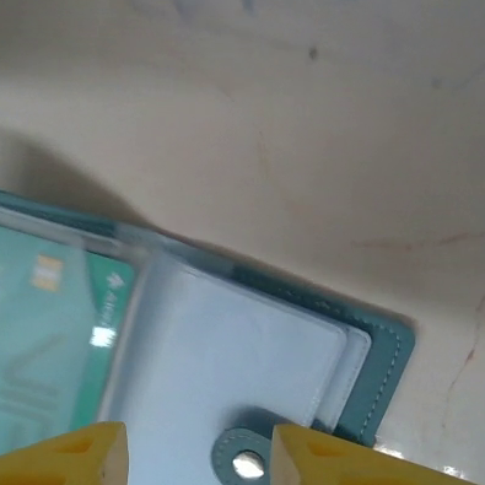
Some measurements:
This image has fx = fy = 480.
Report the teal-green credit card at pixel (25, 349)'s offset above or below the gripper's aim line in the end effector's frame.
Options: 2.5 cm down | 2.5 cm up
2.5 cm down
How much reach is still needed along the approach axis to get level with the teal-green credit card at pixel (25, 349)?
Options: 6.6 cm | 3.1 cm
6.6 cm
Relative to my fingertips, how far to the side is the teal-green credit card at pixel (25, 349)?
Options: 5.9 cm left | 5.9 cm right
5.9 cm left
